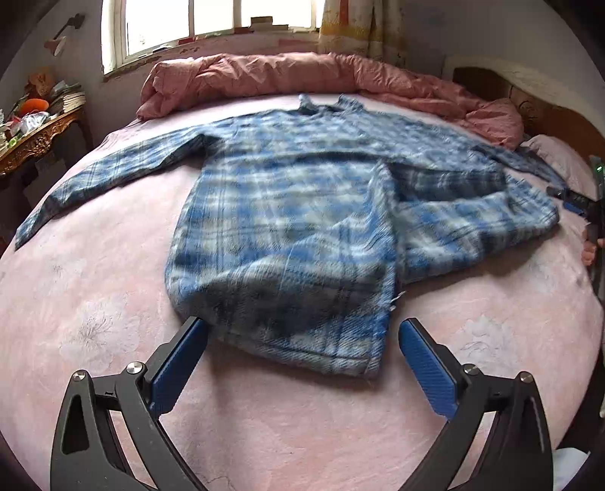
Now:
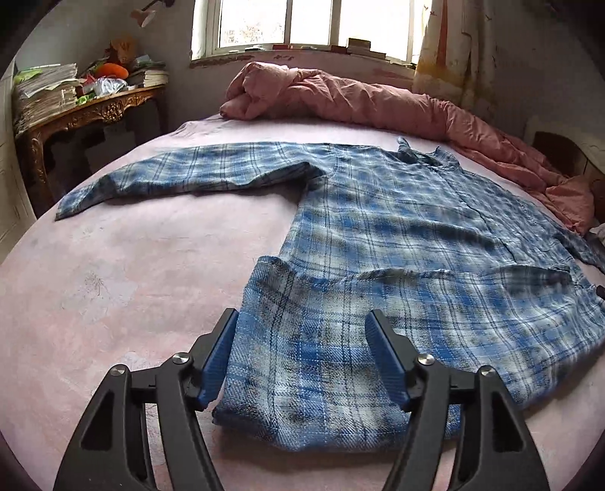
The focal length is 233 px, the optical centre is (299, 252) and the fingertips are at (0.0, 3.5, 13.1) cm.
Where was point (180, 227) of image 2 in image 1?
[111, 211]
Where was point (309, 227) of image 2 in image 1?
[208, 179]
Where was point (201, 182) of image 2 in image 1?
[124, 175]
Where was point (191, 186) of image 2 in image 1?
[116, 180]
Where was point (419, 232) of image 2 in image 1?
[305, 161]
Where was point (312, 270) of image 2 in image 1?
[209, 203]
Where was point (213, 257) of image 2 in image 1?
[136, 221]
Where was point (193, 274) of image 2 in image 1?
[123, 236]
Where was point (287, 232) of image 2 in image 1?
[190, 188]
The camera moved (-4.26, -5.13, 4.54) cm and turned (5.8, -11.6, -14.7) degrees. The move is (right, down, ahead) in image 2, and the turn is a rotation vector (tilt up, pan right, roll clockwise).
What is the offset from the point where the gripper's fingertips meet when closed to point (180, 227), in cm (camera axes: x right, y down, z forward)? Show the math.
In image 1: (111, 211)
Lens distortion: too large to triangulate
Depth ≈ 20.7 cm
Right of the camera ≈ -11.8 cm
Down from the camera ≈ -2.5 cm
From the fingertips = (right, down, depth) - fingertips = (-11.8, -2.5, 20.7) - (0.0, 3.5, 13.1) = (-11.8, -6.0, 7.6) cm
If I closed now, would that point be between the fingertips? no
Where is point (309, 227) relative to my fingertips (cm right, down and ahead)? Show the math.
In image 1: (208, 179)
Lens distortion: too large to triangulate
Depth ≈ 21.0 cm
Right of the camera = (x - centre x) × depth / focal length = (309 - 299) × 21.0 / 233 = 0.9 cm
Down from the camera = (y - centre y) × depth / focal length = (227 - 252) × 21.0 / 233 = -2.3 cm
From the fingertips = (right, down, depth) - fingertips = (0.9, -2.3, 21.0) - (0.0, 3.5, 13.1) = (0.9, -5.8, 7.9) cm
If I closed now, would that point be between the fingertips? no
